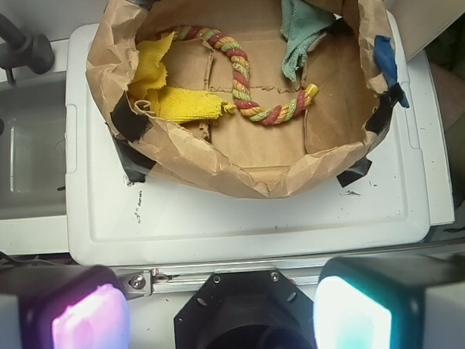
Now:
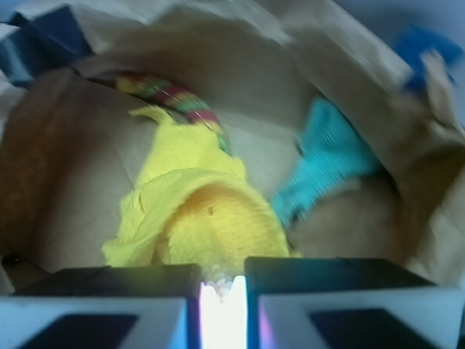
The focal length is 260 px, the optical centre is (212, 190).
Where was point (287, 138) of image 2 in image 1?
[273, 35]
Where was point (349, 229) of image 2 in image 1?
[335, 70]
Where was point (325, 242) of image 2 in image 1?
[325, 83]
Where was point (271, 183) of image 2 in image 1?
[276, 63]
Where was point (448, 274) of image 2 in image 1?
[377, 17]
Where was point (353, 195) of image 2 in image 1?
[327, 49]
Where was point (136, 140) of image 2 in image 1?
[183, 69]
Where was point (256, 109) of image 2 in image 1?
[248, 25]
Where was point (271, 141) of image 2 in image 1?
[265, 40]
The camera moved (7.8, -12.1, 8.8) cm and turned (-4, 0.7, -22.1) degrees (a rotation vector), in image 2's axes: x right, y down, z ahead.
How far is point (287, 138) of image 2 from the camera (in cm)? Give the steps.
Match in image 1: (273, 35)
Lens distortion: small
Corrected for the turn = (273, 35) rotated by (4, -0.7, 22.1) degrees = (331, 46)
Shift in y = 46 - 138 = -92 px
Pixels from centre = 46 - 190 = -144 px
Depth = (focal length * move down - pixels from centre * move ahead) / shift = (260 * (-12.1) - (-144) * 8.8) / (-92) = (-3146 - (-1267.2)) / (-92) = -1878.8 / (-92) = 20.4 cm
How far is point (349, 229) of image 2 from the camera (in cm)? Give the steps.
Match in image 1: (335, 70)
Lens distortion: small
Corrected for the turn = (335, 70) rotated by (4, -0.7, 22.1) degrees = (375, 105)
Shift in y = 105 - 229 = -124 px
Pixels from centre = 105 - 190 = -85 px
Depth = (focal length * move down - pixels from centre * move ahead) / shift = (260 * (-12.1) - (-85) * 8.8) / (-124) = (-3146 - (-748)) / (-124) = -2398 / (-124) = 19.3 cm
